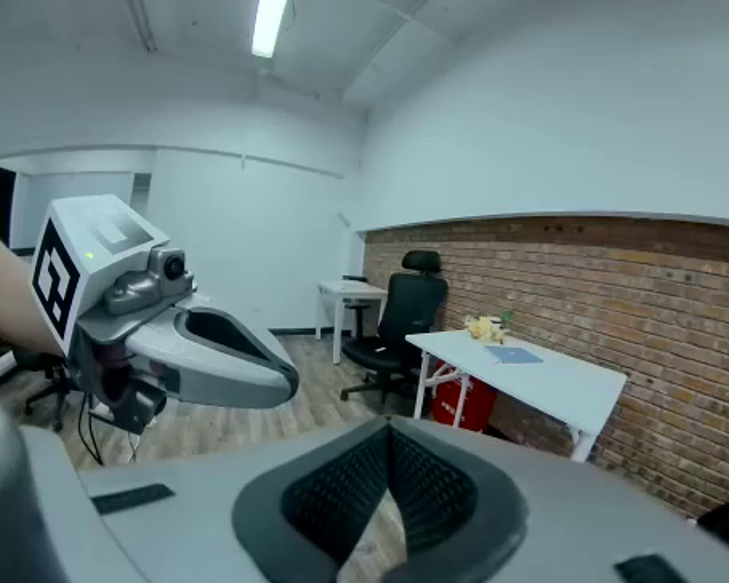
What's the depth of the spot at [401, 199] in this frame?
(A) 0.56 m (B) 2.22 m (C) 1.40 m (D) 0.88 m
(B) 2.22 m
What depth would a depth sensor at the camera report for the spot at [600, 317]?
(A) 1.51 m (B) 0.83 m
(B) 0.83 m
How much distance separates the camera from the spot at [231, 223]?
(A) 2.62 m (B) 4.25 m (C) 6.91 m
(A) 2.62 m
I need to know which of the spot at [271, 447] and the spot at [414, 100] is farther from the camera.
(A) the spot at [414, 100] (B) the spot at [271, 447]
(A) the spot at [414, 100]
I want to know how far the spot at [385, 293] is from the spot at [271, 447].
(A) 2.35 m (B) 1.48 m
(A) 2.35 m
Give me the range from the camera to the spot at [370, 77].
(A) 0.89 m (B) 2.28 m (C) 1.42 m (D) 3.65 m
(B) 2.28 m
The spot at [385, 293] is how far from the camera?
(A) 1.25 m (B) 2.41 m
(B) 2.41 m
